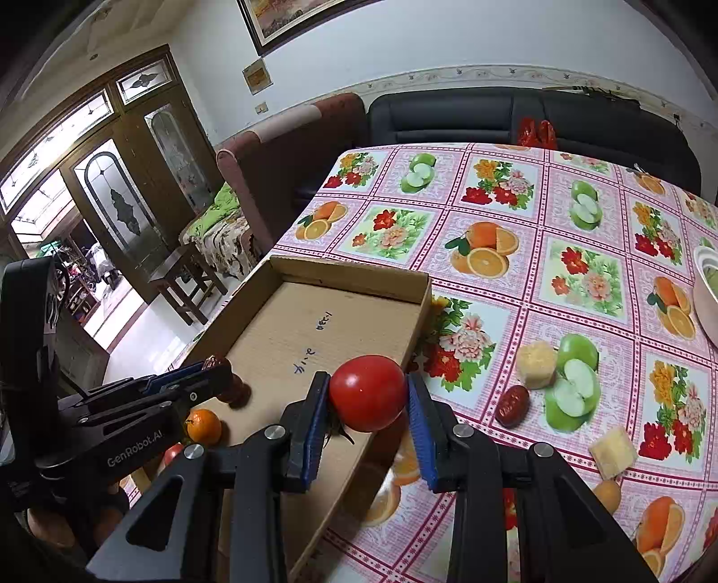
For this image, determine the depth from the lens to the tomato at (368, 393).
4.0 inches
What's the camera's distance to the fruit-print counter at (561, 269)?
9.2 inches
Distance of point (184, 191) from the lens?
92.6 inches
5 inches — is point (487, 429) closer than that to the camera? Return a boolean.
false
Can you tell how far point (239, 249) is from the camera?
59.7 inches
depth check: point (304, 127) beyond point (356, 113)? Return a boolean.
false
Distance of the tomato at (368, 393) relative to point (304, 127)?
58.1 inches
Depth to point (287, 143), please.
45.0 inches
